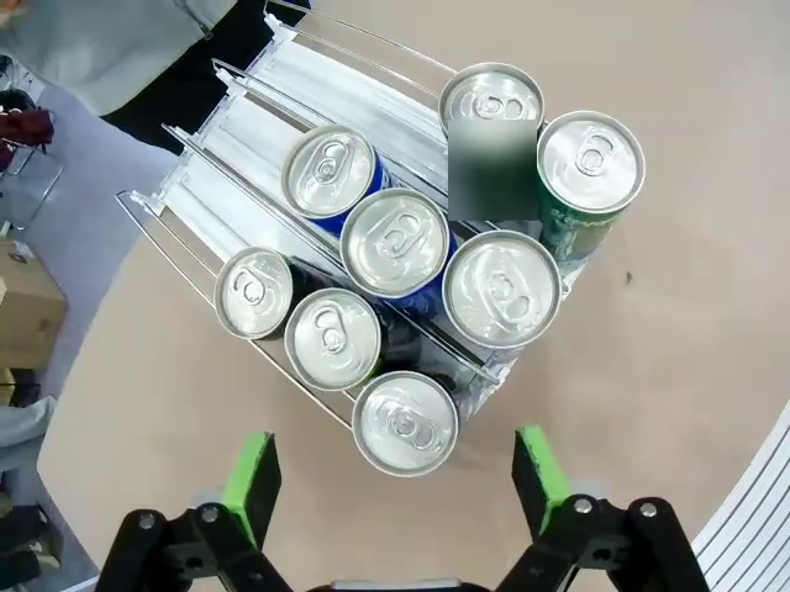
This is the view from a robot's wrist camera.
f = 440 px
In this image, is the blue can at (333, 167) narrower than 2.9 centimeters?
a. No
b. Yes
a
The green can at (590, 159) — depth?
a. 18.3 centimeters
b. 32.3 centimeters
a
